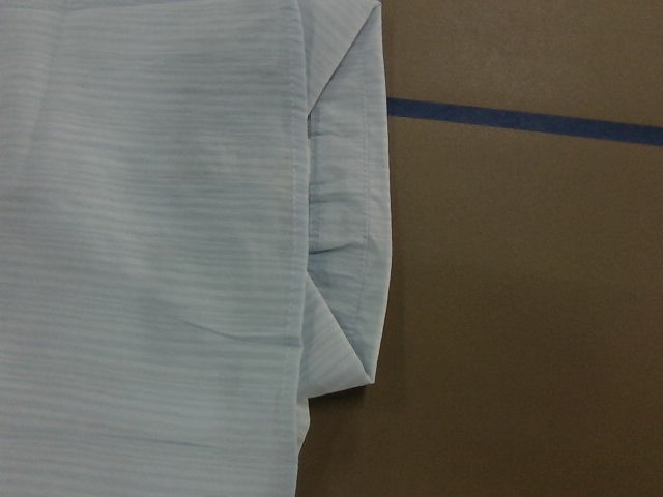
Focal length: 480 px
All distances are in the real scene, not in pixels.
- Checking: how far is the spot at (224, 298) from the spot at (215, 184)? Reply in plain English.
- Just about 5.9 cm.
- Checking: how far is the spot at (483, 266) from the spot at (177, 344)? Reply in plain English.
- Just about 15.6 cm.
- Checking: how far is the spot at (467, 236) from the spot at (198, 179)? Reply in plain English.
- Just about 14.1 cm.
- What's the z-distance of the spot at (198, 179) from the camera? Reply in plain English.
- That's 25.1 cm.
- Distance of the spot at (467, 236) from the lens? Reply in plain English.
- 23.9 cm or so.
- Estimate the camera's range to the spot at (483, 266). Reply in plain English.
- 23.6 cm, roughly.
